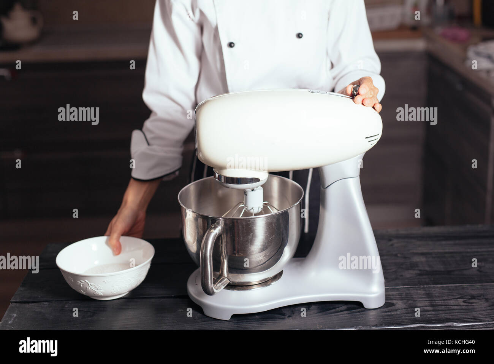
The estimate for the length of the white ceramic bowl at pixel <105, 266> is 0.16 m.
The physical width of the stainless steel mixing bowl at pixel <239, 235> comes out to 0.19 m.
At its longest, the white mixer head measures roughly 0.28 m.
The picture puts the stainless steel mixing bowl at pixel <239, 235> at a depth of 1.31 m.
Between the stainless steel mixing bowl at pixel <239, 235> and the mixer base at pixel <286, 292>, the distance is 0.15 m.
